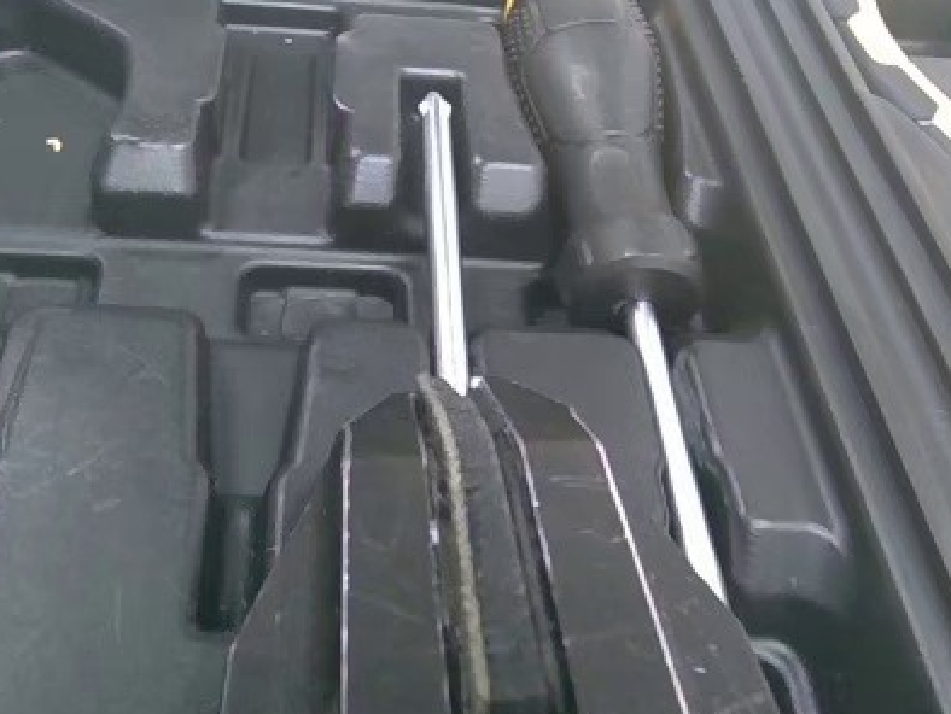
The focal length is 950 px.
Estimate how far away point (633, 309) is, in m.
0.131
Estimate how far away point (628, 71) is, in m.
0.156
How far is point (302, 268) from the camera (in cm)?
14.2
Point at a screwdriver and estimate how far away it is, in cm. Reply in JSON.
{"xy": [582, 54], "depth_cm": 15.7}
